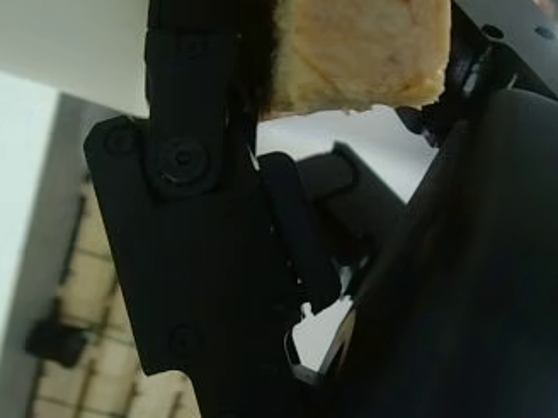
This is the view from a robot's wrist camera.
1. camera to the surface at (x=70, y=289) distance pls
Answer in cm. Format: JSON
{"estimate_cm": 347}
2. How far back from the lens is the surface at (x=92, y=262) in cm? Format: JSON
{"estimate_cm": 342}
3. what depth is the surface at (x=80, y=281) at
Answer in cm. Format: JSON
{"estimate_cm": 346}
4. how far the surface at (x=68, y=338) from the surface at (x=80, y=281)
Answer in cm. Format: JSON
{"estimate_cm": 40}
5. Give me the depth of the surface at (x=114, y=310). Answer in cm. Format: JSON
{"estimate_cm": 350}
6. the camera and the surface at (x=106, y=303) less than 200 cm apart? Format: JSON
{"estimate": false}
7. How far back from the lens is the surface at (x=96, y=259) in cm? Format: JSON
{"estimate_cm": 342}
8. the depth at the surface at (x=68, y=338) in cm? Format: JSON
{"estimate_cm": 352}
